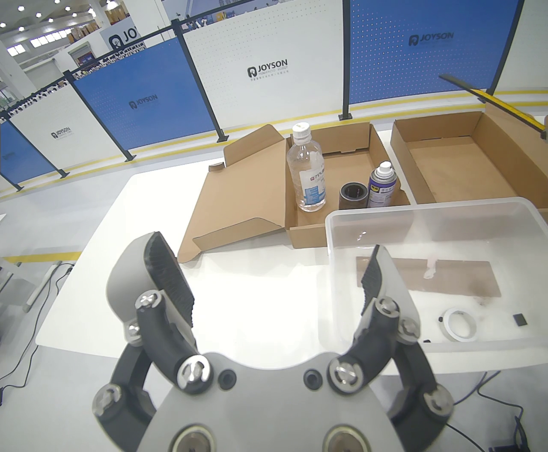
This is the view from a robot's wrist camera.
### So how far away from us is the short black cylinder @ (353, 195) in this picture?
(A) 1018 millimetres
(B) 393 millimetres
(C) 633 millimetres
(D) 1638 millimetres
B

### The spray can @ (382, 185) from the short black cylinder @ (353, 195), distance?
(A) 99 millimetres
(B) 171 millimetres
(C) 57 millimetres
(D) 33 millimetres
C

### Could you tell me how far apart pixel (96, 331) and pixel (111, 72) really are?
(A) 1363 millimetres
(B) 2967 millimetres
B

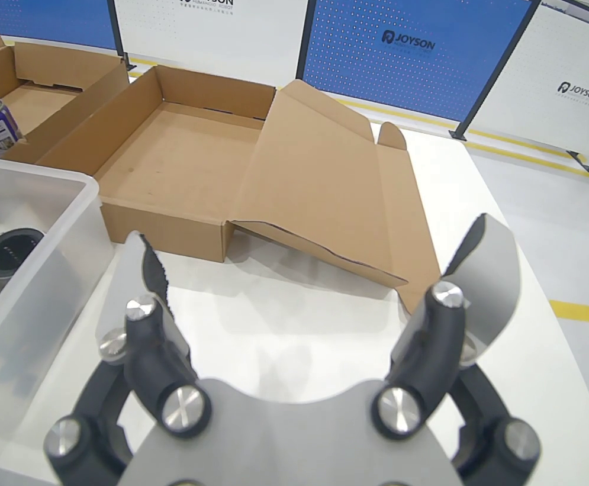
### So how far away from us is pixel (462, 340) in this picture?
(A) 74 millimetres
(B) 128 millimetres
A

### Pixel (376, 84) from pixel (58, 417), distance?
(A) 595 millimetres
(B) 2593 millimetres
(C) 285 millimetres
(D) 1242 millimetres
B

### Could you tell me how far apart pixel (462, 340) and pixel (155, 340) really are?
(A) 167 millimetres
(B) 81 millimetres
B

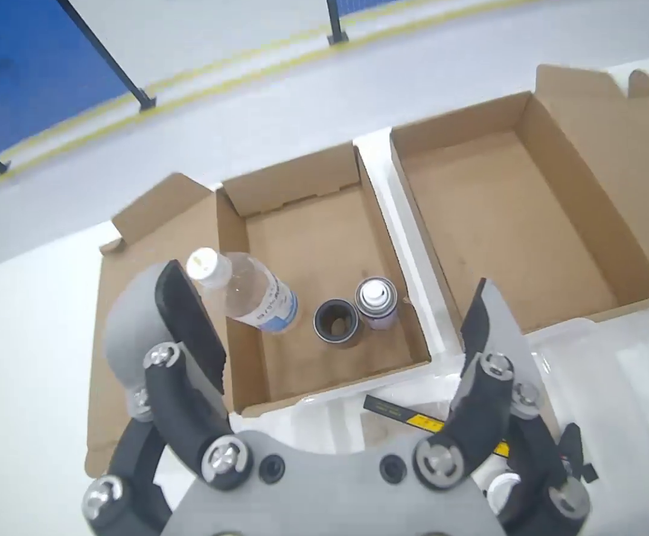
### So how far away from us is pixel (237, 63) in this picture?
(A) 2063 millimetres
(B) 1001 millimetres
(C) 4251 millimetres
A

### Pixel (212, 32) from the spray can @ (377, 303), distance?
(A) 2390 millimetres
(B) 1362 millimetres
A

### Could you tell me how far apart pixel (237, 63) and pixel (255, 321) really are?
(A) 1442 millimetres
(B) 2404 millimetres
B

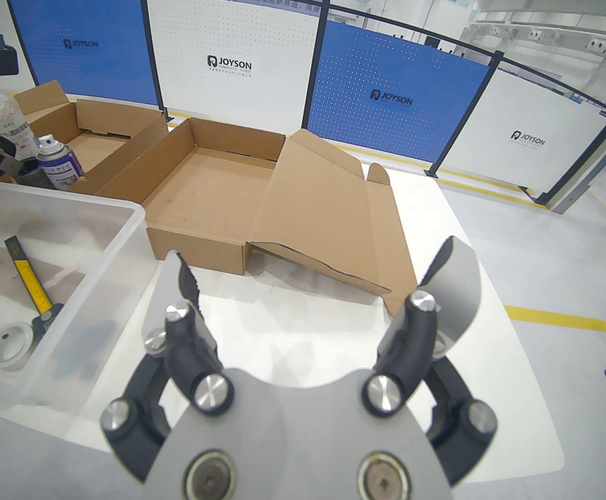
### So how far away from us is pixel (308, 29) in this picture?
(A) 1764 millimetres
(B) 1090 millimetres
A

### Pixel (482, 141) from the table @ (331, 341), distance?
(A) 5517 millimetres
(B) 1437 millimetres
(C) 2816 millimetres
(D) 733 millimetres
C

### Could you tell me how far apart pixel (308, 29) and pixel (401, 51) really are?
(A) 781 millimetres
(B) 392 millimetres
A

